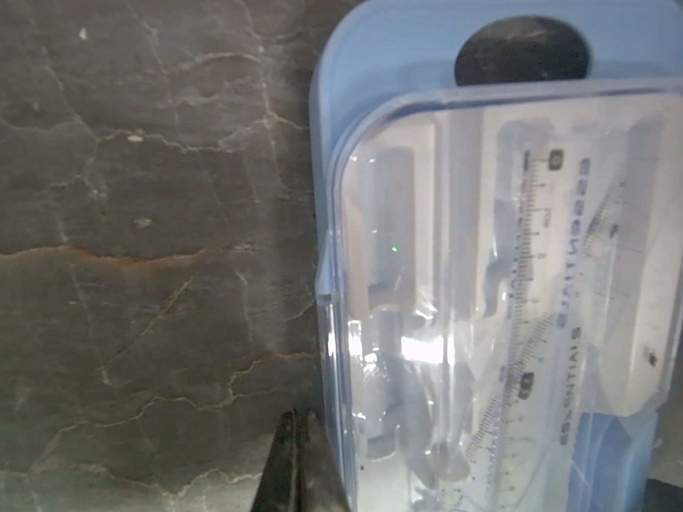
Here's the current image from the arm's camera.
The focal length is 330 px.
From the camera's viewpoint, the farther of the spot at pixel (31, 351) and the spot at pixel (575, 331) is the spot at pixel (575, 331).
From the camera's viewpoint, the farther of the spot at pixel (223, 479) and the spot at pixel (89, 144) is the spot at pixel (223, 479).
The spot at pixel (144, 511) appears at a camera distance of 0.092 m.
In the real scene, the spot at pixel (631, 163) and the spot at pixel (31, 351) are separated by 0.159 m, point to point.
Looking through the camera, the spot at pixel (631, 163) is about 0.094 m away.
